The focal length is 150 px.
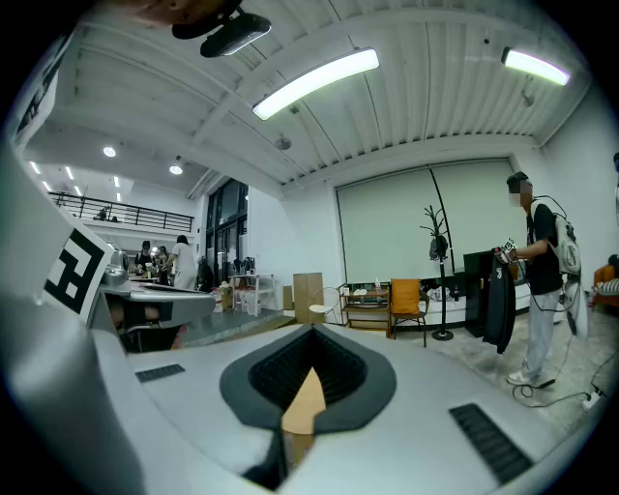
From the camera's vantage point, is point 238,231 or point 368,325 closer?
point 368,325

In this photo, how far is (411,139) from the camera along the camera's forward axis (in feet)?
5.582

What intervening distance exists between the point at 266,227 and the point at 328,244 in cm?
155.8

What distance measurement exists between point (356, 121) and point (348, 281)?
94.92 inches

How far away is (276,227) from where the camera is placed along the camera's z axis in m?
3.052

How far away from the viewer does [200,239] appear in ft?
16.492

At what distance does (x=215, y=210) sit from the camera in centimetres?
512.6

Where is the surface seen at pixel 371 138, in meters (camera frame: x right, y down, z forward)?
(0.889, -1.722, 1.796)

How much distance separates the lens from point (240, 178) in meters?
2.135

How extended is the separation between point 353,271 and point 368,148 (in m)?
2.060

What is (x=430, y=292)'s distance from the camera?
5.840 feet

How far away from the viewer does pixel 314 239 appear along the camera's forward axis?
8.511ft

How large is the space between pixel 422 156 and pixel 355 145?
1075mm

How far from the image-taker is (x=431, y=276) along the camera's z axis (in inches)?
70.91

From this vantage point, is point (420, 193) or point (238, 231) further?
point (238, 231)

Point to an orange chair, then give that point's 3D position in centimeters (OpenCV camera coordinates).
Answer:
[406,299], at (122.2, 61.7, 167.0)

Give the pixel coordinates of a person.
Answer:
(542, 281)

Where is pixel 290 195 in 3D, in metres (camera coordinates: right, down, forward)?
(-0.474, -1.184, 2.927)
